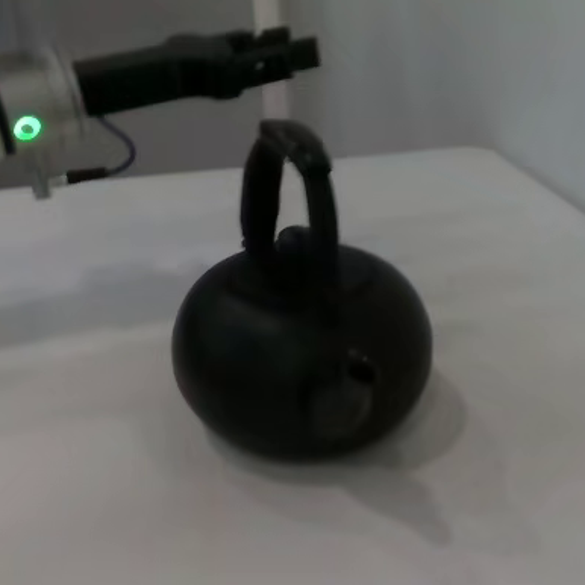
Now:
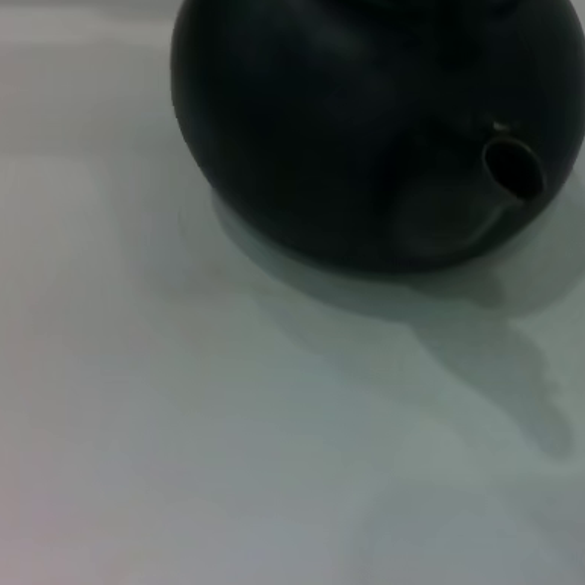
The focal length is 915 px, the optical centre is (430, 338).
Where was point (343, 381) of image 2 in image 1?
[301, 526]
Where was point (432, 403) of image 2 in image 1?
[360, 529]
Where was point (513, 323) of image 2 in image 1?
[410, 474]
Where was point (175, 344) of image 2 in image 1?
[194, 523]
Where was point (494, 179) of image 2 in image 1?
[354, 379]
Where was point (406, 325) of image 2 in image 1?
[340, 487]
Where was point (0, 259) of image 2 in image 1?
[81, 495]
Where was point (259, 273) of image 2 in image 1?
[243, 474]
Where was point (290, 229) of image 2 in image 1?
[256, 439]
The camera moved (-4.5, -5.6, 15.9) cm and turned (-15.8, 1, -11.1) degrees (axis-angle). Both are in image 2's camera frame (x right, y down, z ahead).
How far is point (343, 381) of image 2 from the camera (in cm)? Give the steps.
In image 1: (301, 526)
Lens distortion: small
Corrected for the turn = (301, 526) rotated by (15.8, -1, 11.1) degrees = (277, 243)
Parallax in y = 243 - 381 = -138 px
Pixels from centre = 243 - 338 = -95 px
Depth = (focal length · move down - pixels from centre · move ahead) / parallax = (915 · (-5.6) - (-95) · 15.9) / (-138) = (-5124 - (-1510.5)) / (-138) = -3613.5 / (-138) = 26.2 cm
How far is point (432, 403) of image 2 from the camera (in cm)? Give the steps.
In image 1: (360, 529)
Lens distortion: small
Corrected for the turn = (360, 529) rotated by (15.8, -1, 11.1) degrees = (335, 257)
Parallax in y = 257 - 403 = -146 px
Pixels from centre = 257 - 338 = -81 px
Depth = (focal length · move down - pixels from centre · move ahead) / parallax = (915 · (-5.6) - (-81) · 15.9) / (-146) = (-5124 - (-1287.9)) / (-146) = -3836.1 / (-146) = 26.3 cm
